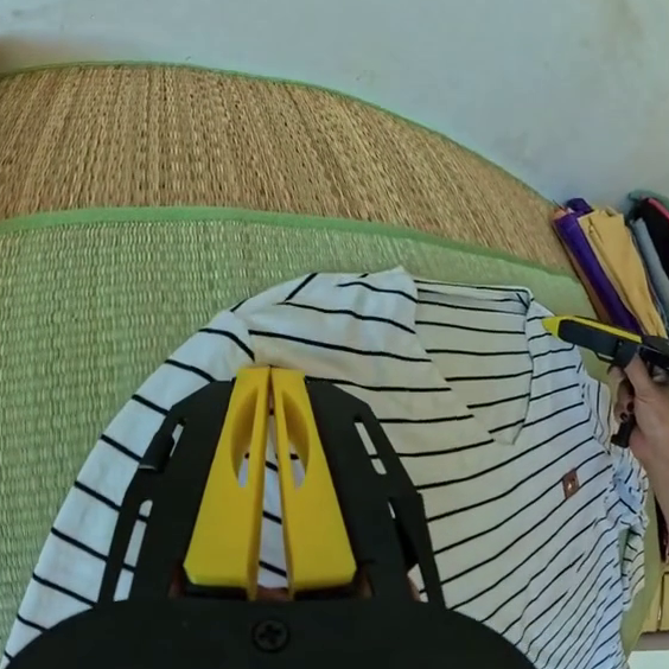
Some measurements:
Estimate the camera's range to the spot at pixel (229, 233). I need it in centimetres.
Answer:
22.4
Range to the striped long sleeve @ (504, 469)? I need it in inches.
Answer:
10.2
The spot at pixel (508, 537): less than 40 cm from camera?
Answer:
yes
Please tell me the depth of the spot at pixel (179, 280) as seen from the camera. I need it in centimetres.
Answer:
19.3
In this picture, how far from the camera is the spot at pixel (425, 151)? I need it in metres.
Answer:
0.462
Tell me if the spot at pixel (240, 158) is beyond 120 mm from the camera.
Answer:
yes
